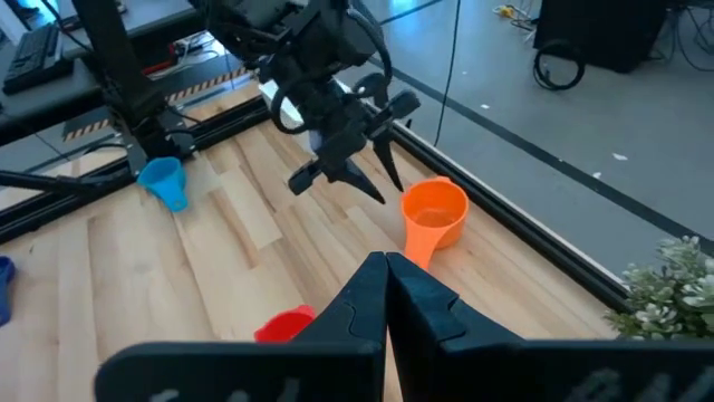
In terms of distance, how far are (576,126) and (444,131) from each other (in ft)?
2.164

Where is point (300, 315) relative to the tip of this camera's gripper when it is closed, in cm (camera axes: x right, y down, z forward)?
(-6.9, 10.5, 28.8)

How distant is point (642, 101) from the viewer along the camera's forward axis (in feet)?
6.193

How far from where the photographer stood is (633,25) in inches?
74.79

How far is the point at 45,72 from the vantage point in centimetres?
91.2

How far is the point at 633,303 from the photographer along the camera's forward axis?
0.797ft

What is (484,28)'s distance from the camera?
2778 millimetres

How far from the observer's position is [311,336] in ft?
0.195

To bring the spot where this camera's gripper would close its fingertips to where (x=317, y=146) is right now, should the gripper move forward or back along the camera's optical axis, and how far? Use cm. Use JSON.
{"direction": "forward", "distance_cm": 27.0}

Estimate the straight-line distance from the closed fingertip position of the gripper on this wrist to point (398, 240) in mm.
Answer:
393

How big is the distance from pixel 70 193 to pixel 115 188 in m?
0.069

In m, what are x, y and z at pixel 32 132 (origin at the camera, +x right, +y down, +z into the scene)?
(-0.768, -0.171, 0.857)

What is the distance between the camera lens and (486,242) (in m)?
0.472

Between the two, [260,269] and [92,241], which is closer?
[260,269]

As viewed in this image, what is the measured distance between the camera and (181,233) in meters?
0.572

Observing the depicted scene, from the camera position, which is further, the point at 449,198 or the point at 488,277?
the point at 449,198

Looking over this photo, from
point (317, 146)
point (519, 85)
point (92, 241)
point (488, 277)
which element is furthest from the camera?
point (519, 85)

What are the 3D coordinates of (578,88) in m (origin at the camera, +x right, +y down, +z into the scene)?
(1.291, -0.658, 2.053)

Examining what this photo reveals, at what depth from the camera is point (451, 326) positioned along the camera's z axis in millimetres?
63

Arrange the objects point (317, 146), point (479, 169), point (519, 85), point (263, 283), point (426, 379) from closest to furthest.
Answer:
point (426, 379) → point (317, 146) → point (263, 283) → point (479, 169) → point (519, 85)

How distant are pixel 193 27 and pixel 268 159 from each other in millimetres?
526

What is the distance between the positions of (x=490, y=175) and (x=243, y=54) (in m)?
1.523

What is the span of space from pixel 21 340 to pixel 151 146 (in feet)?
1.175

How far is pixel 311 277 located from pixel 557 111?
1.966 m

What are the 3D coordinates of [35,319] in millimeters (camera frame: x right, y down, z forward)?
(-446, 163, 501)

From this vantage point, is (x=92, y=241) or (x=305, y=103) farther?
(x=92, y=241)

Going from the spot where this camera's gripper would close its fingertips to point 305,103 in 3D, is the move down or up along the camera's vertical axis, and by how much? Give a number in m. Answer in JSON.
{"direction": "up", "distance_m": 0.128}
